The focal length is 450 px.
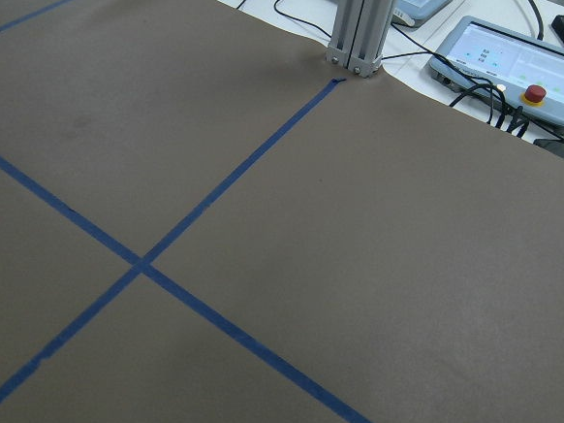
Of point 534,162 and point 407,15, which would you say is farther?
point 407,15

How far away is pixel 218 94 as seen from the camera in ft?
1.775

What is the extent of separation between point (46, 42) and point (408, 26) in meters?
0.653

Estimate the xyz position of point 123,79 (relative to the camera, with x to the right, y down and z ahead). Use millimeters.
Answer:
(-192, -160, 542)

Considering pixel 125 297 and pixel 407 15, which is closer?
pixel 125 297

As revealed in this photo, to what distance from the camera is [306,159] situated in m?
0.487

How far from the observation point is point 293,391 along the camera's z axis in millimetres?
334

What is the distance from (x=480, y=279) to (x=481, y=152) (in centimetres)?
17.7

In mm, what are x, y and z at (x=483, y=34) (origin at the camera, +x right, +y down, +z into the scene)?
(377, -332, 844)

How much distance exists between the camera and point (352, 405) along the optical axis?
1.089 ft

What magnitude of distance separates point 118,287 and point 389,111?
37.3 centimetres

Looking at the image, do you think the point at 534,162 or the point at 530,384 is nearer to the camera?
the point at 530,384

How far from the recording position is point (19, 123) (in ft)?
1.571

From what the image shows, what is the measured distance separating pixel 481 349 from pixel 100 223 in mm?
349

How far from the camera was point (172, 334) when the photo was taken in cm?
35.1

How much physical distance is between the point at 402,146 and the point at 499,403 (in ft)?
0.920

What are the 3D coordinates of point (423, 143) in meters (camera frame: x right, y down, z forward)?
(0.163, -0.079, 0.522)

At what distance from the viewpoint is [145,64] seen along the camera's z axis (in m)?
0.564

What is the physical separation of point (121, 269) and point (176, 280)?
4.9 cm

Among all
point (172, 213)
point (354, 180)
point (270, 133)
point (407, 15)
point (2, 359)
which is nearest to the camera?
point (2, 359)

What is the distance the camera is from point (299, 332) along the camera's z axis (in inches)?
14.30

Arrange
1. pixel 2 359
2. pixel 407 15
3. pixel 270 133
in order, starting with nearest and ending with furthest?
1. pixel 2 359
2. pixel 270 133
3. pixel 407 15

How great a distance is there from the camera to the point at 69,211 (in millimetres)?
414
